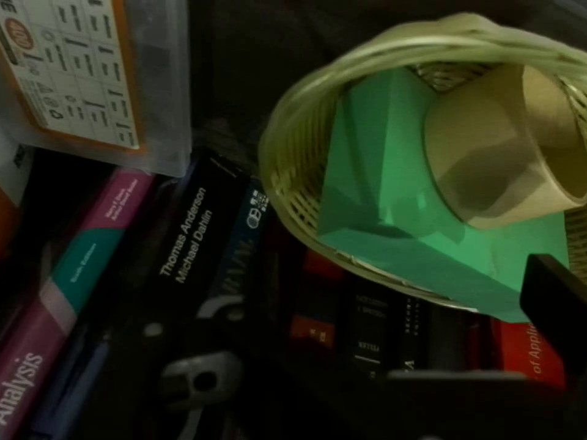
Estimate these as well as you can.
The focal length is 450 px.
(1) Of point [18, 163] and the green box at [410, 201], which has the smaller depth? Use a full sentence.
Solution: Out of point [18, 163] and the green box at [410, 201], closest to the camera is the green box at [410, 201].
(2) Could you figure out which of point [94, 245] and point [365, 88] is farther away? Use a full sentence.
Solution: From the camera's viewpoint, the farther of point [94, 245] and point [365, 88] is point [94, 245].
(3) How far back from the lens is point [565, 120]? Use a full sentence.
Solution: The distance from the camera to point [565, 120] comes out to 19.0 cm.
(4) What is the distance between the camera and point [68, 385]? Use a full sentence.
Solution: Point [68, 385] is at a depth of 21.5 cm.
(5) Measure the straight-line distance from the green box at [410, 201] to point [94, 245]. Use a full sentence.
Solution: The actual distance between the green box at [410, 201] and point [94, 245] is close to 17.3 cm.
